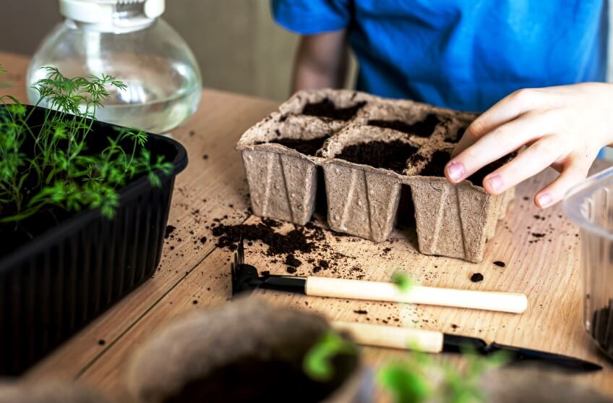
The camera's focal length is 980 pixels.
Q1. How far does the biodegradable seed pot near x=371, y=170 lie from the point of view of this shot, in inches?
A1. 20.2 in

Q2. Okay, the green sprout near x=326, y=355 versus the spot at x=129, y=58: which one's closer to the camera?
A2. the green sprout near x=326, y=355

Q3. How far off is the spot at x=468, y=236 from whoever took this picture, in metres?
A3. 0.514 m

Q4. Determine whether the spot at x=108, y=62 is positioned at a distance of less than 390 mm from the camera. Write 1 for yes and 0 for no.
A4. 0

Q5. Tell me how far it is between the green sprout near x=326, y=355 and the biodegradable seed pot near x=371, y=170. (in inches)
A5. 6.3 in

